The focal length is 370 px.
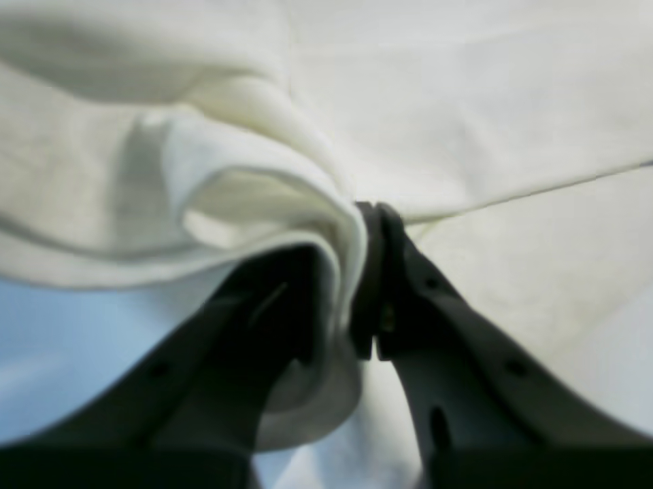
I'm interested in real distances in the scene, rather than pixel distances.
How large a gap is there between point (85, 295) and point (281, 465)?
0.341ft

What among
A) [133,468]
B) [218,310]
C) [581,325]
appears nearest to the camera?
[133,468]

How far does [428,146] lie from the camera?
0.173 m

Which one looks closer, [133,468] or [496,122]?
[133,468]

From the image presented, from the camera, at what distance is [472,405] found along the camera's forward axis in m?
0.061

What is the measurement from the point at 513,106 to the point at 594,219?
3.00 inches

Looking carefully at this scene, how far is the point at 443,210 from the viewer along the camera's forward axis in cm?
17.3

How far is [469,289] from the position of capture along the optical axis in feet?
0.578

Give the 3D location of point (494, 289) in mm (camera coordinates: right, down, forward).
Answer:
(84, 22, 180)

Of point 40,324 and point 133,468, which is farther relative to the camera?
point 40,324

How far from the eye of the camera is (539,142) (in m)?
0.183

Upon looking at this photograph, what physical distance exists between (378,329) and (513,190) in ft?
0.408

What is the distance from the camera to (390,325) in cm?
9.4

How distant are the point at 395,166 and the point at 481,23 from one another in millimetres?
86

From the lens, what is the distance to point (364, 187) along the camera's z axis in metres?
0.163

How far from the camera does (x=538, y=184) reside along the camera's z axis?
0.183 m

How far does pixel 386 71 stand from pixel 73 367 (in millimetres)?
178

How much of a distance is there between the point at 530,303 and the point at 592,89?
118 mm

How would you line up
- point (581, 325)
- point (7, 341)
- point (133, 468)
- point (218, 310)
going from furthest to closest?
point (581, 325), point (7, 341), point (218, 310), point (133, 468)

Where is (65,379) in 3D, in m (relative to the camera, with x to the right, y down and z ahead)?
(-0.098, 0.051, 0.142)

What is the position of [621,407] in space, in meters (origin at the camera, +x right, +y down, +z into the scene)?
(0.165, 0.091, 0.197)

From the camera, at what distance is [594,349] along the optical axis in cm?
19.3

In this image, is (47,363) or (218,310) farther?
(47,363)
